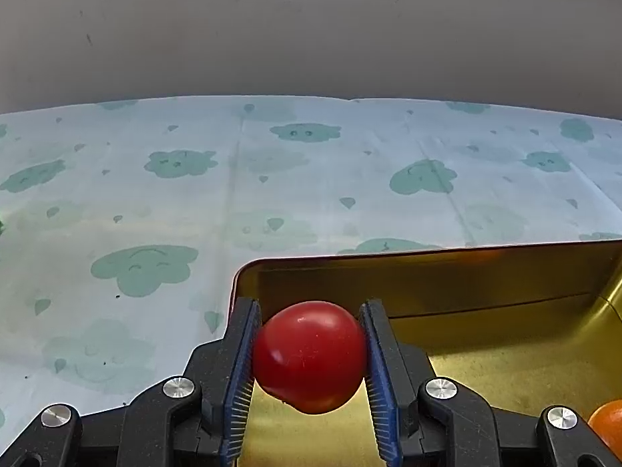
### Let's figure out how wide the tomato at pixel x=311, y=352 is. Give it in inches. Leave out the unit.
1.1

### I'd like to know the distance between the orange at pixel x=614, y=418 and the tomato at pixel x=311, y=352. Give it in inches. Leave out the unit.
6.0

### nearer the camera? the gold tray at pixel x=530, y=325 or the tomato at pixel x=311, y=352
tomato

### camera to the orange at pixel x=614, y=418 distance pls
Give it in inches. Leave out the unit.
5.0

